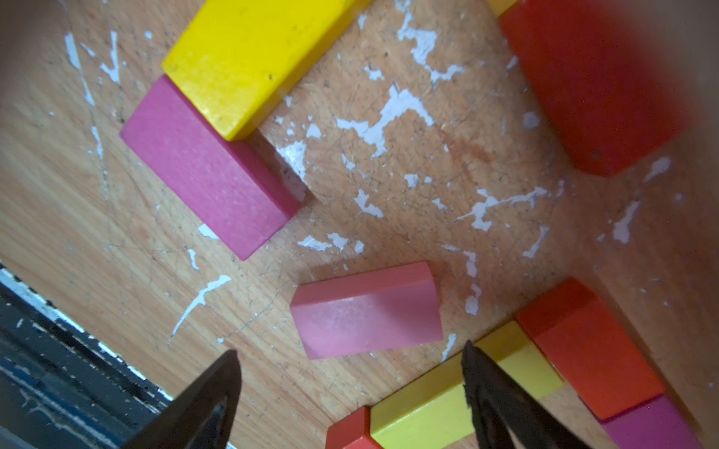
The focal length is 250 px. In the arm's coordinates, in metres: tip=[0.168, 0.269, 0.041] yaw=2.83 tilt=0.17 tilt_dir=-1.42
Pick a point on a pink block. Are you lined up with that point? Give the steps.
Pink block: at (218, 176)
Where the gripper would land: (356, 334)
Error right in the image ~ -0.050 m
Error up in the image ~ 0.064 m
Image right, in the arm's axes = (cos(yaw), sin(yaw)) = (cos(2.83), sin(2.83)) = (-0.952, 0.307)
Image up, in the arm's axes = (-sin(yaw), cos(yaw)) = (-0.307, -0.952)
Move = error right * image right + error up * image up = -0.050 * (-0.952, 0.307) + 0.064 * (-0.307, -0.952) = (0.028, -0.076) m
Goal = tip + move = (0.168, 0.269) + (0.028, -0.076) = (0.196, 0.193) m
Distance to move = sqrt(0.028**2 + (-0.076)**2) = 0.081 m
Lined up (within 0.02 m)? 0.081 >= 0.02, so no
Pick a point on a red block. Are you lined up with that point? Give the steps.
Red block: at (348, 434)
Where the gripper would land: (356, 334)
Error right in the image ~ -0.004 m
Error up in the image ~ -0.065 m
Image right, in the arm's axes = (cos(yaw), sin(yaw)) = (cos(2.83), sin(2.83)) = (-0.952, 0.307)
Image up, in the arm's axes = (-sin(yaw), cos(yaw)) = (-0.307, -0.952)
Move = error right * image right + error up * image up = -0.004 * (-0.952, 0.307) + (-0.065) * (-0.307, -0.952) = (0.024, 0.061) m
Goal = tip + move = (0.168, 0.269) + (0.024, 0.061) = (0.192, 0.330) m
Distance to move = sqrt(0.024**2 + 0.061**2) = 0.066 m
Lined up (within 0.02 m)? 0.066 >= 0.02, so no
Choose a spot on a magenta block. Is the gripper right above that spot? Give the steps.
Magenta block: at (650, 427)
Where the gripper would land: (356, 334)
Error right in the image ~ 0.130 m
Error up in the image ~ -0.038 m
Image right, in the arm's axes = (cos(yaw), sin(yaw)) = (cos(2.83), sin(2.83)) = (-0.952, 0.307)
Image up, in the arm's axes = (-sin(yaw), cos(yaw)) = (-0.307, -0.952)
Move = error right * image right + error up * image up = 0.130 * (-0.952, 0.307) + (-0.038) * (-0.307, -0.952) = (-0.112, 0.076) m
Goal = tip + move = (0.168, 0.269) + (-0.112, 0.076) = (0.056, 0.345) m
Distance to move = sqrt((-0.112)**2 + 0.076**2) = 0.135 m
Lined up (within 0.02 m)? 0.135 >= 0.02, so no
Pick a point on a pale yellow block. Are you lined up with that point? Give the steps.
Pale yellow block: at (251, 45)
Where the gripper would land: (356, 334)
Error right in the image ~ -0.033 m
Error up in the image ~ 0.102 m
Image right, in the arm's axes = (cos(yaw), sin(yaw)) = (cos(2.83), sin(2.83)) = (-0.952, 0.307)
Image up, in the arm's axes = (-sin(yaw), cos(yaw)) = (-0.307, -0.952)
Move = error right * image right + error up * image up = -0.033 * (-0.952, 0.307) + 0.102 * (-0.307, -0.952) = (0.000, -0.107) m
Goal = tip + move = (0.168, 0.269) + (0.000, -0.107) = (0.168, 0.162) m
Distance to move = sqrt(0.000**2 + (-0.107)**2) = 0.107 m
Lined up (within 0.02 m)? 0.107 >= 0.02, so no
